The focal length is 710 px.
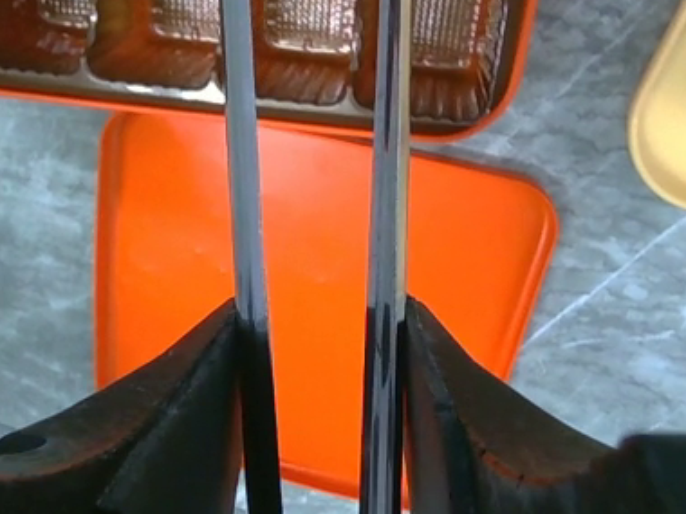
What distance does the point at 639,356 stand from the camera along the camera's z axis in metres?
0.309

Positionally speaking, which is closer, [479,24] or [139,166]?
[479,24]

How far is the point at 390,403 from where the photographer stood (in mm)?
136

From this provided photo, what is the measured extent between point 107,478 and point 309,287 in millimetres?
247

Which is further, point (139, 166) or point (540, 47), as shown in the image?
point (139, 166)

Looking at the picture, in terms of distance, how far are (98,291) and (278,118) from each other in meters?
0.151

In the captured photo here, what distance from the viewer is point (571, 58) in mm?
251

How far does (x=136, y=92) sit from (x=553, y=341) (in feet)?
0.660

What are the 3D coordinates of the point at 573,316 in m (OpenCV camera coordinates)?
(0.099, 0.025, 0.304)

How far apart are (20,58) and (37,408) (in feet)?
0.685

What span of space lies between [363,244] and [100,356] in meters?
0.143

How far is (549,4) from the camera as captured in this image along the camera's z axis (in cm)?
24.3

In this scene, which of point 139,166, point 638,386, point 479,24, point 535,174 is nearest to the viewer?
point 479,24

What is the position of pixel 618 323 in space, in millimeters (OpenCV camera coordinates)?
(117, 28, 302)

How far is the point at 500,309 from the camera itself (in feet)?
0.995

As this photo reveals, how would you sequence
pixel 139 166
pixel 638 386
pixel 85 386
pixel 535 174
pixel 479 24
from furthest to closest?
1. pixel 85 386
2. pixel 638 386
3. pixel 139 166
4. pixel 535 174
5. pixel 479 24

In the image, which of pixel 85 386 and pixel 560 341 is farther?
pixel 85 386

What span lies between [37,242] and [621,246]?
25.5cm

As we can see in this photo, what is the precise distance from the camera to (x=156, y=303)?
1.080 feet

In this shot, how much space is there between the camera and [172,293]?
32.4cm

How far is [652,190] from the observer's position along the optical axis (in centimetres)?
27.1

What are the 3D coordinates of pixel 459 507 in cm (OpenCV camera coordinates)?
(1.1, 2.3, 6.5)

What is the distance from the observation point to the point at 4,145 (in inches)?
11.84
